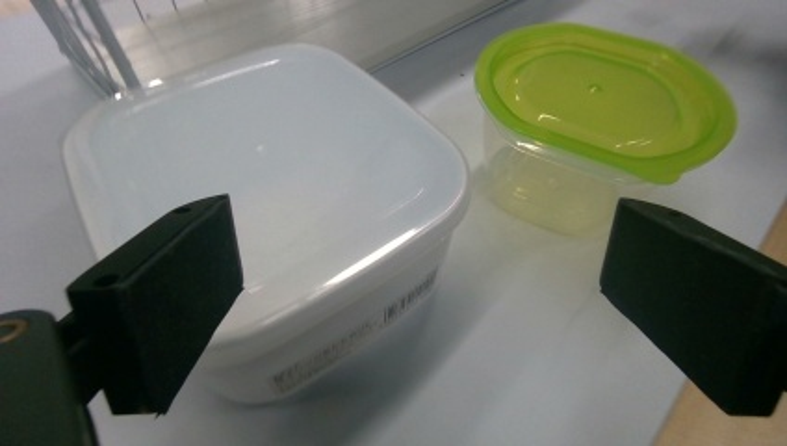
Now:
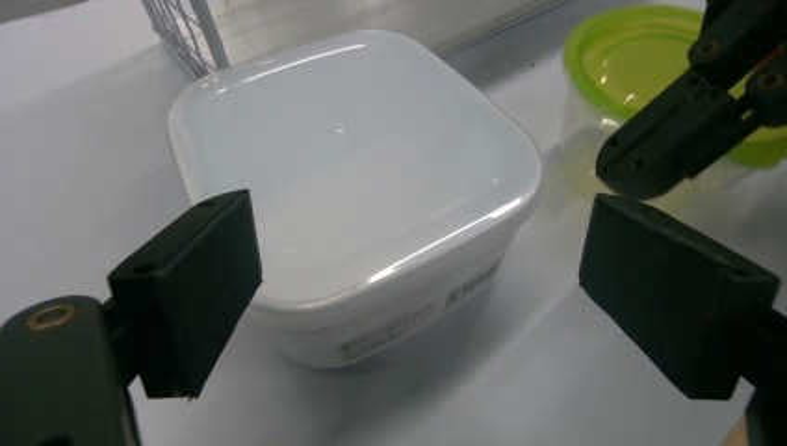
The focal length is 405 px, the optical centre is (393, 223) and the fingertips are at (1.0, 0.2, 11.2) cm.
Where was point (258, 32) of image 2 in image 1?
[180, 51]
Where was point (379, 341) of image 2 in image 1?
[315, 367]
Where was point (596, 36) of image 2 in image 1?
[506, 55]
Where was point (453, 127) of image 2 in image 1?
[379, 139]
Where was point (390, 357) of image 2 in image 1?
[327, 384]
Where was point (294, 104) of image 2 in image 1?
[210, 124]
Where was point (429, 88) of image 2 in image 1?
[353, 101]
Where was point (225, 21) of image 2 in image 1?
[142, 41]
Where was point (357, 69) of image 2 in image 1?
[277, 85]
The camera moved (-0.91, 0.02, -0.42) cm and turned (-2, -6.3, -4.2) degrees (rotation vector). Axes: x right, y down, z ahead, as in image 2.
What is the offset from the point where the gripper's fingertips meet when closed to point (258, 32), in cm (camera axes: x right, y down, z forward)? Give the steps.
Match in image 1: (180, 51)
Lens distortion: small, but the point shifts too little to triangulate reliably
Estimated depth ~ 28.0 cm
Right of the camera = (x - centre x) * depth / focal length = (258 - 393) * 28.0 / 405 = -9.3 cm
Down from the camera = (y - centre y) * depth / focal length = (32 - 223) * 28.0 / 405 = -13.2 cm
From the fingertips = (right, down, depth) - fingertips = (-9.3, -13.2, 28.0) - (1.0, 0.2, 11.2) = (-10.3, -13.4, 16.8) cm
Between the fingers? no
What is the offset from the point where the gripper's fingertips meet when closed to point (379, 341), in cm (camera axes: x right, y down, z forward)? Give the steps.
Match in image 1: (315, 367)
Lens distortion: small
Corrected for the turn = (315, 367) rotated by (2, 6.3, 4.2) degrees = (352, 345)
Shift in x = 352 - 379 = -27 px
Pixels from centre = 352 - 393 = -41 px
Depth = (focal length * move right - pixels from centre * move ahead) / shift = (405 * (-0.91) - (-41) * (-0.42)) / (-27) = (-368.55 - 17.22) / (-27) = -385.77 / (-27) = 14.3 cm
Right of the camera = (x - centre x) * depth / focal length = (379 - 393) * 14.3 / 405 = -0.5 cm
Down from the camera = (y - centre y) * depth / focal length = (341 - 223) * 14.3 / 405 = 4.2 cm
From the fingertips = (right, down, depth) - fingertips = (-0.5, 4.2, 14.3) - (1.0, 0.2, 11.2) = (-1.5, 4.0, 3.1) cm
Between the fingers? no
